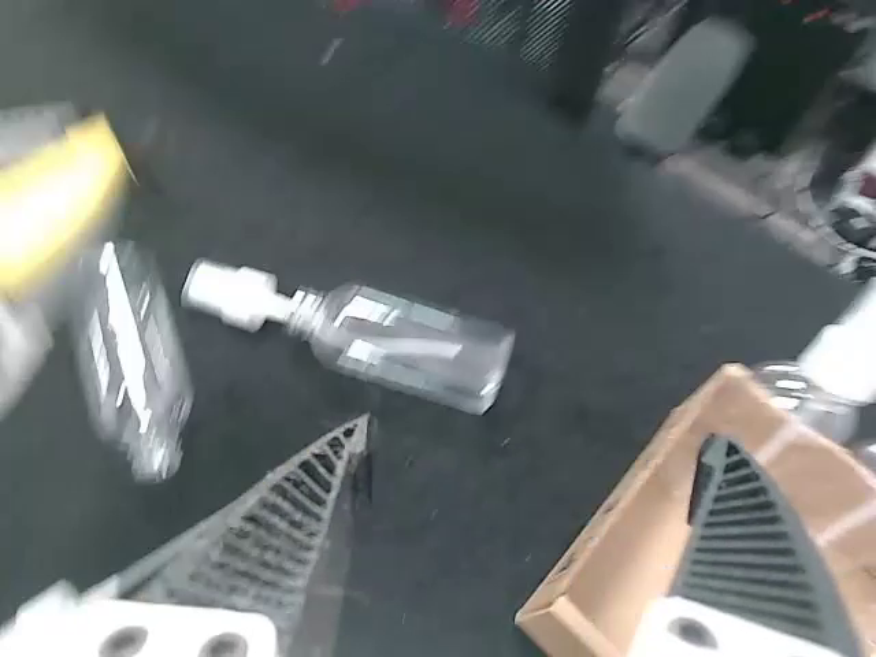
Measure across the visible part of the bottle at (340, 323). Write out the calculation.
True size ≈ 16.9 cm
Edges: (189, 276), (504, 374)
Apparent size = √((504 - 189)² + (374 - 276)²) = 330 px
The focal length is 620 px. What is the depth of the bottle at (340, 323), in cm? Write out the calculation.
Distance from the camera = focal length · true size / apparent size = 620 · 16.9 / 330 = 31.8 cm
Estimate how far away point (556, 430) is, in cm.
31.1
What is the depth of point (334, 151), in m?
0.375
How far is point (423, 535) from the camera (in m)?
0.279
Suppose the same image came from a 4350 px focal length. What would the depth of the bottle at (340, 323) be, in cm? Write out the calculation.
Distance from the camera = focal length · true size / apparent size = 4350 · 16.9 / 330 = 222.8 cm
